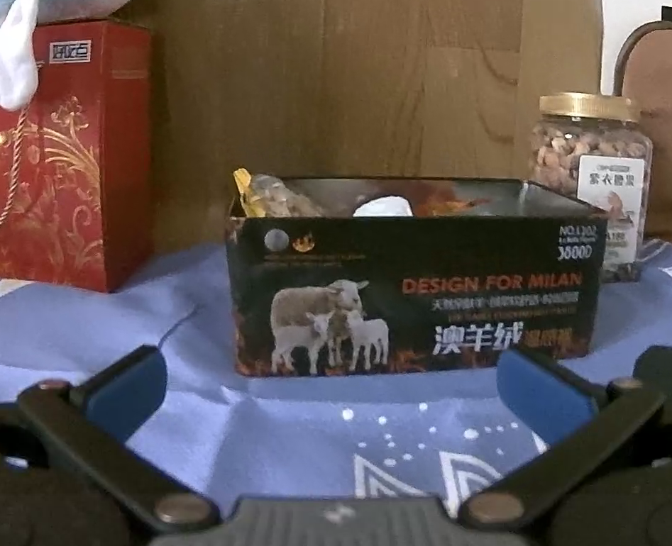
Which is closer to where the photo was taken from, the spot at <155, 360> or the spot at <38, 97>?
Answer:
spot at <155, 360>
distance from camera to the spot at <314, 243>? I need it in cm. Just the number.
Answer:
24.5
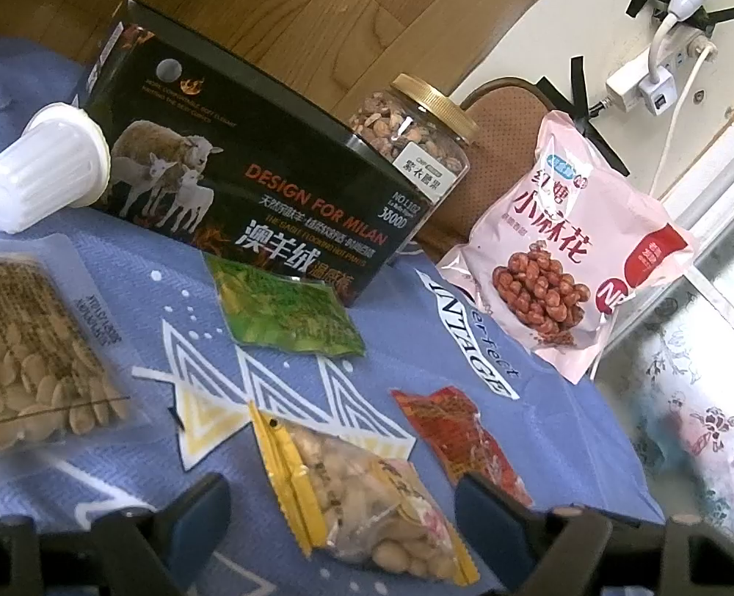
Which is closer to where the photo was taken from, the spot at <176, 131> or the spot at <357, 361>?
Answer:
spot at <176, 131>
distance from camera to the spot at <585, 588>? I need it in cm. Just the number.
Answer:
6.6
